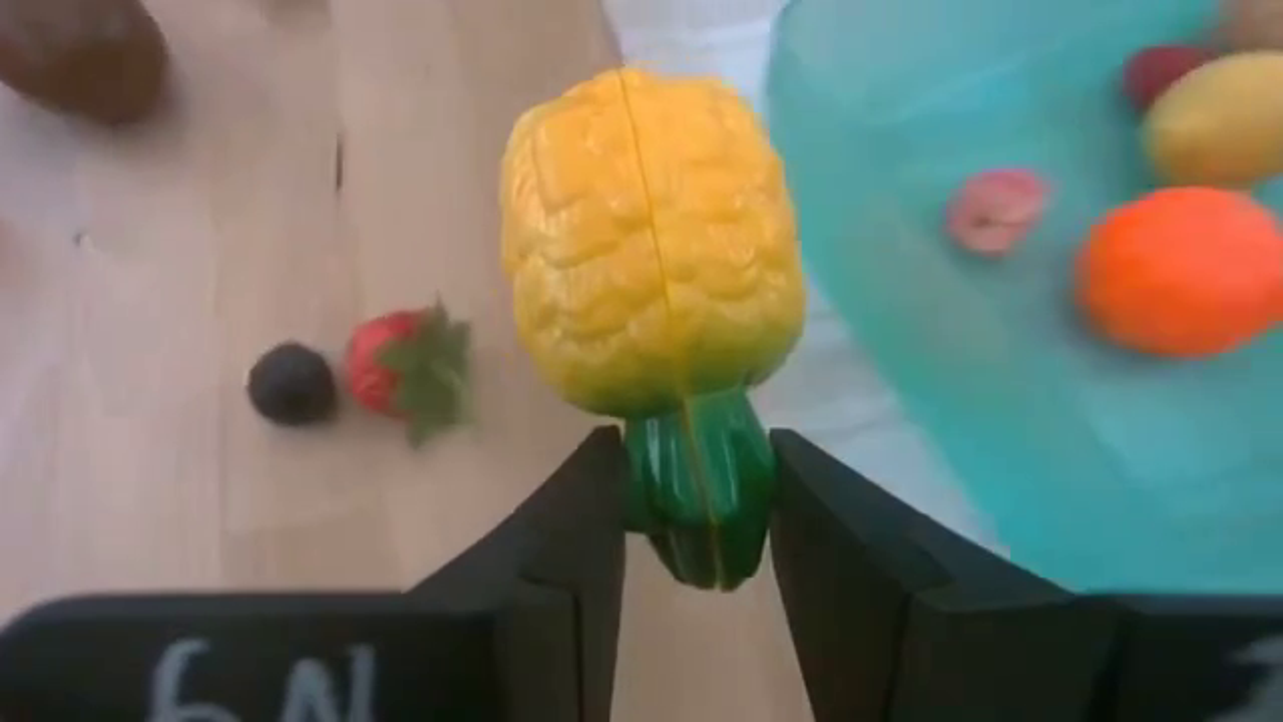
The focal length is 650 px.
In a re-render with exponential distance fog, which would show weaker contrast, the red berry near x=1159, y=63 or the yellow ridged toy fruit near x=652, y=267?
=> the red berry
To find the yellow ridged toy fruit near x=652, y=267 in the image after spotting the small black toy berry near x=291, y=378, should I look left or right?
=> right
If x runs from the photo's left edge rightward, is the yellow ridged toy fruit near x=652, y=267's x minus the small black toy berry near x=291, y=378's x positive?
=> yes
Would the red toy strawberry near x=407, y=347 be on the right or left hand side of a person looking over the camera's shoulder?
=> left
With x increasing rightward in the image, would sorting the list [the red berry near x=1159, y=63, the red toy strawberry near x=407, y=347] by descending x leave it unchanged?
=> yes
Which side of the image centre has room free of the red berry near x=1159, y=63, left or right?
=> left
